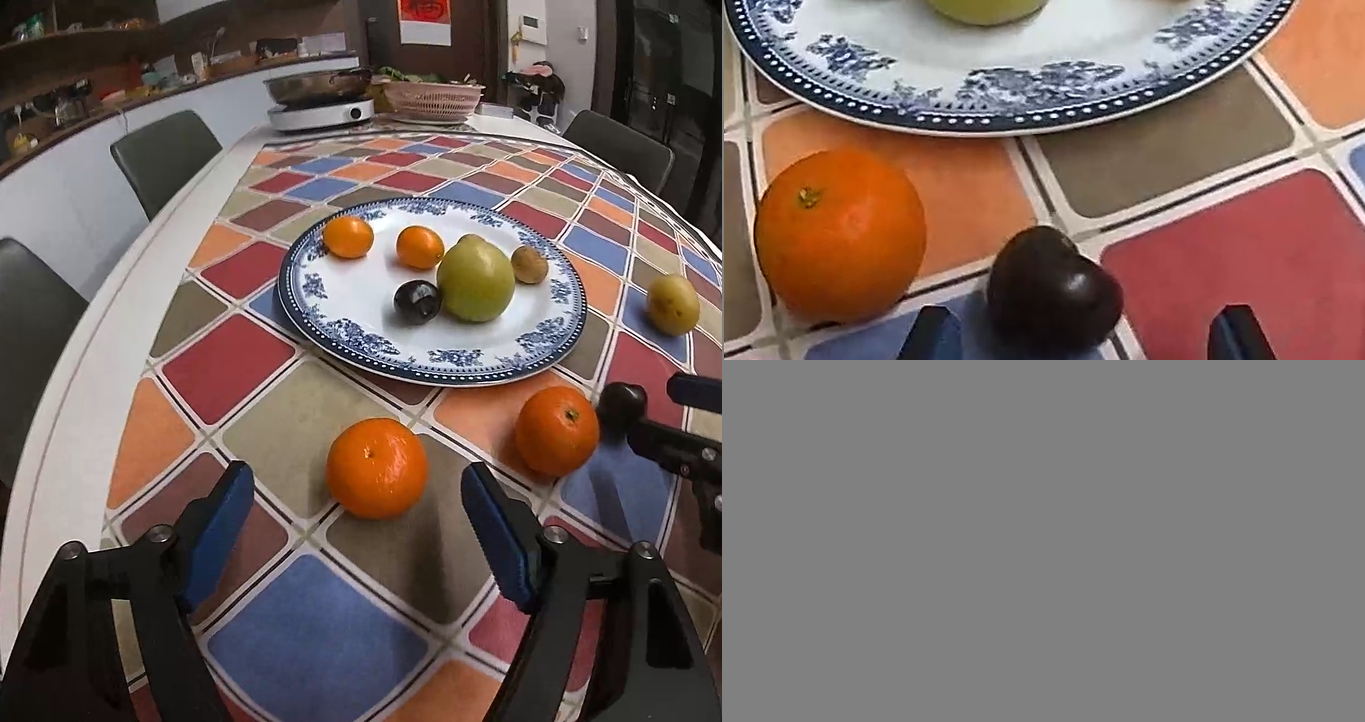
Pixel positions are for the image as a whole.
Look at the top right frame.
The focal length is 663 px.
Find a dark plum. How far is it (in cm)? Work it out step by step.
Pixel: (1054, 289)
Edge pixels: (993, 262), (1093, 349)
Size in pixels = sqrt((1093 - 993)**2 + (349 - 262)**2) = 133 px
True size ~ 2.8 cm
Distance from the camera = focal length * true size / size in pixels = 663 * 2.8 / 133 = 14.0 cm
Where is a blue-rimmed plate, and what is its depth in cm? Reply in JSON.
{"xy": [861, 95], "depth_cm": 17.7}
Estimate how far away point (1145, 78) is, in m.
0.180
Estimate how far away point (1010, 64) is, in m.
0.192
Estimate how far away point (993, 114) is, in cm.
17.2
